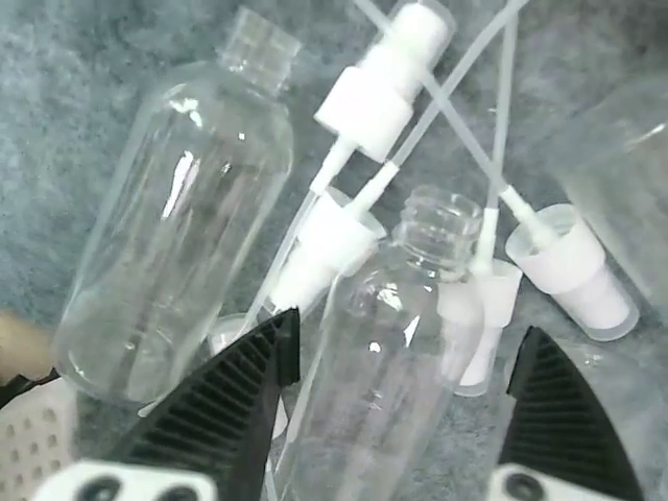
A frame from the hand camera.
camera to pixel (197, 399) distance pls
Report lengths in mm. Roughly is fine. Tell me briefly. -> About 96 millimetres from the camera.
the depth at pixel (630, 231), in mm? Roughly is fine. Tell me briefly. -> 153 millimetres, roughly.
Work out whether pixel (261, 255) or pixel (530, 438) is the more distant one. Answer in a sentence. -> Pixel (261, 255) is further.
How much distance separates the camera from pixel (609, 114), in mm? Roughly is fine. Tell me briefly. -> Roughly 144 millimetres from the viewpoint.
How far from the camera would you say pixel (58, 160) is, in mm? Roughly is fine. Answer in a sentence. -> It's about 155 millimetres away.
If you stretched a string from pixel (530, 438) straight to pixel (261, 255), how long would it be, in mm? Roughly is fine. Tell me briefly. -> Roughly 101 millimetres.
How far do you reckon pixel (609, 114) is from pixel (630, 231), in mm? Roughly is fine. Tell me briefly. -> Estimated: 39 millimetres.
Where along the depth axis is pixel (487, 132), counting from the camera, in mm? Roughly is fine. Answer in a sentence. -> It's 147 millimetres away.
